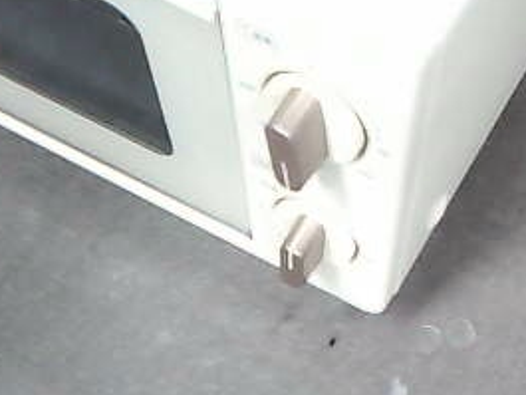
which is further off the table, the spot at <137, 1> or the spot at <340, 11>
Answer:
the spot at <340, 11>
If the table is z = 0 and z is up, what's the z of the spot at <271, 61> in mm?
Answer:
170mm
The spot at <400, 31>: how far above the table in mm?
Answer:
202mm
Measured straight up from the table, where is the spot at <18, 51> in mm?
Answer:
96mm
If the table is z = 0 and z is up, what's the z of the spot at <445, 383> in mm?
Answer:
0mm
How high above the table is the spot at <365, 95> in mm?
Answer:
176mm
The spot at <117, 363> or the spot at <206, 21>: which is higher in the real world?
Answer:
the spot at <206, 21>
